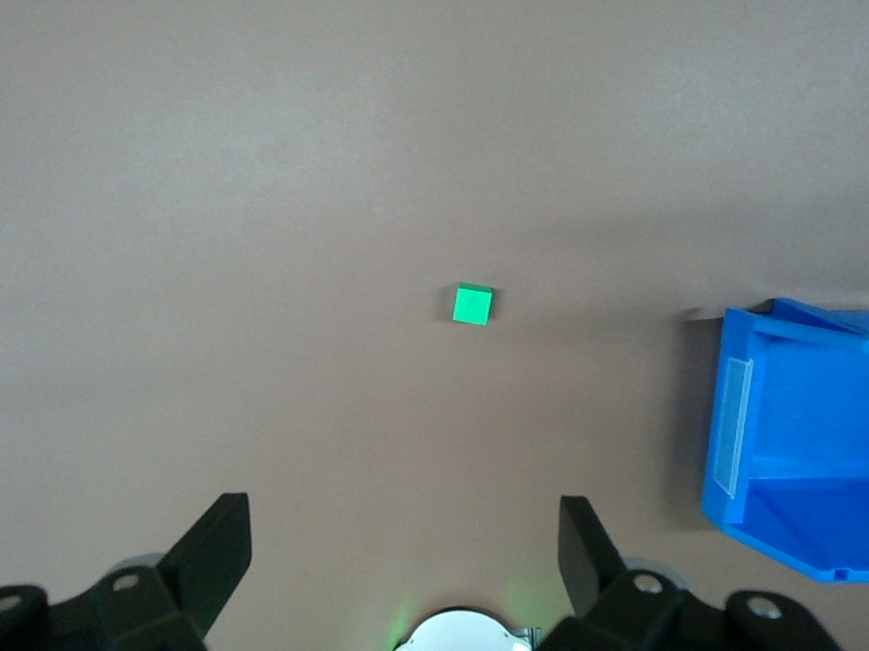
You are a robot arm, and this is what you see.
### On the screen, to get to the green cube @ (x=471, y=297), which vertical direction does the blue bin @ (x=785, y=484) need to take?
up

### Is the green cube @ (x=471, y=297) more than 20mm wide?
yes

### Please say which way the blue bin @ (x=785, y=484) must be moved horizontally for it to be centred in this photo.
left

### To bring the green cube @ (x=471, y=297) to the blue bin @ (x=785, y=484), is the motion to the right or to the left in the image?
right

